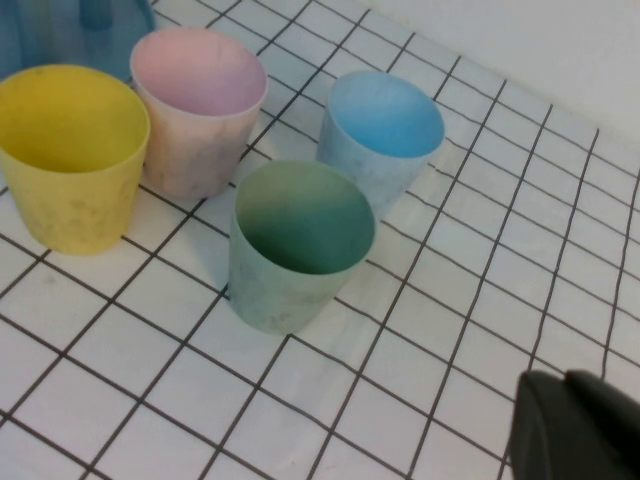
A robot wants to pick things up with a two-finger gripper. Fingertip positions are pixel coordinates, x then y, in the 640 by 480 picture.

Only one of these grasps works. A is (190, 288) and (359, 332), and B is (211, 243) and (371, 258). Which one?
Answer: B

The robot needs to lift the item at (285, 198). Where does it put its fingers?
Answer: [[217, 215], [369, 278]]

